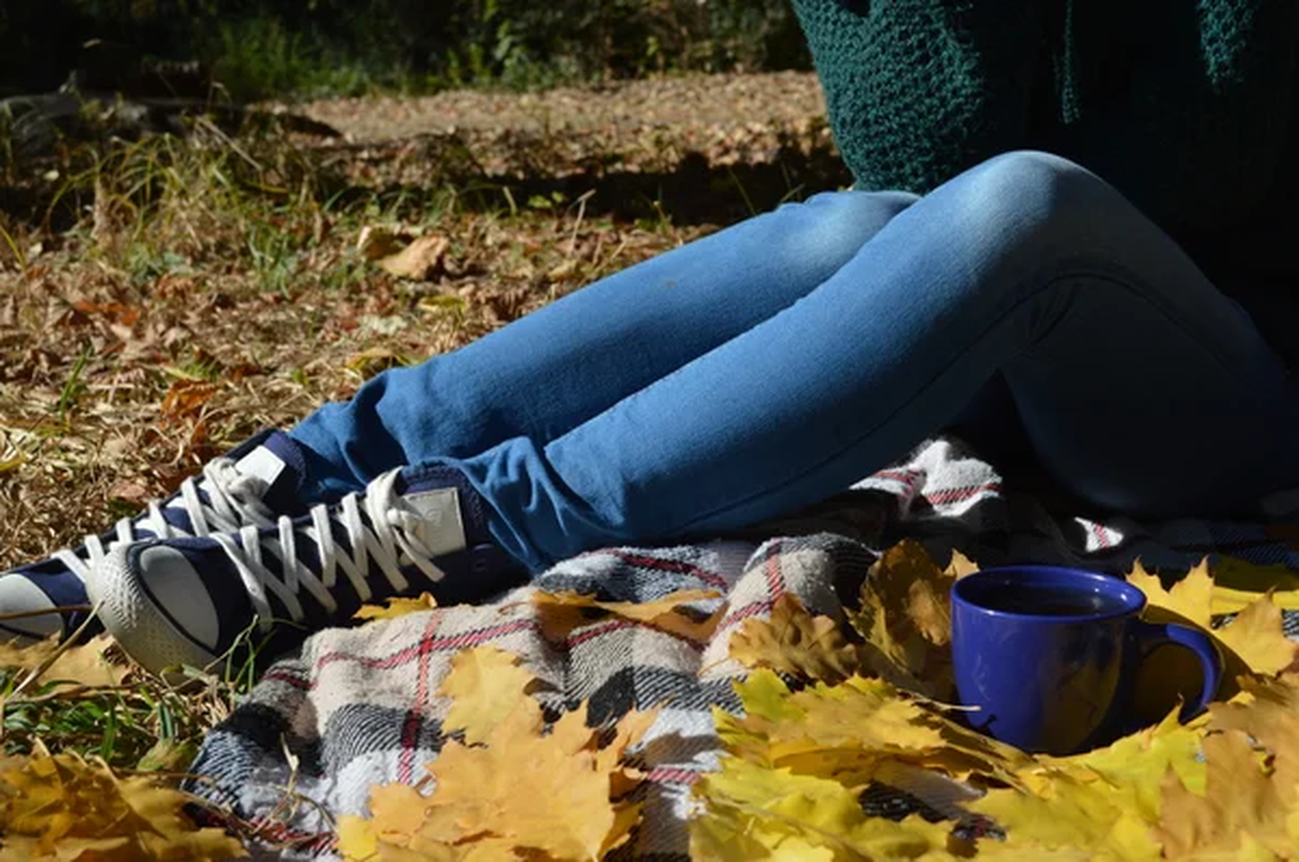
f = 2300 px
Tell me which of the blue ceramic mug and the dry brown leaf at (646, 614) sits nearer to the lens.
The blue ceramic mug
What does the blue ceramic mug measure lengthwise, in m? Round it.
0.12 m
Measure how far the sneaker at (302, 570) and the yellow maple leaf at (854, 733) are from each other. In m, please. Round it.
0.38 m
